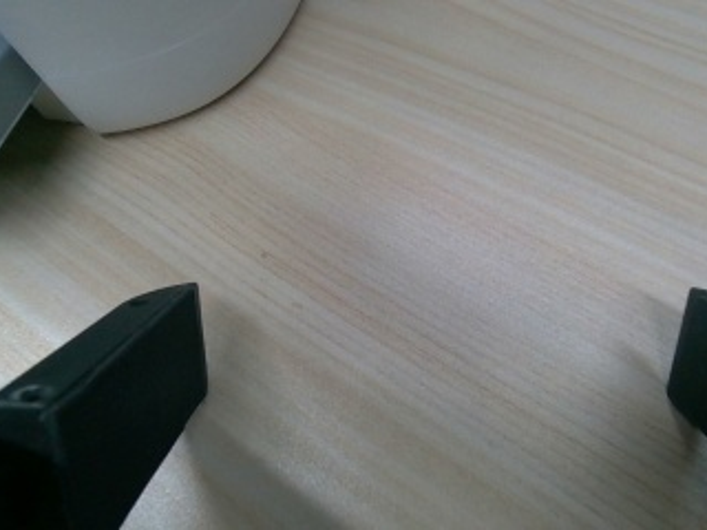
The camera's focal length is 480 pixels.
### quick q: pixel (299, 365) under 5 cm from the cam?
no

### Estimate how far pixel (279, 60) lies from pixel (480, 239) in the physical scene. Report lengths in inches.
3.1 in

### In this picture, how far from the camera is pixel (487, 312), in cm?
10.2 cm

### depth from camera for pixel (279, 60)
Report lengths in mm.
140 mm

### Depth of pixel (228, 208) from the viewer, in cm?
11.8 cm

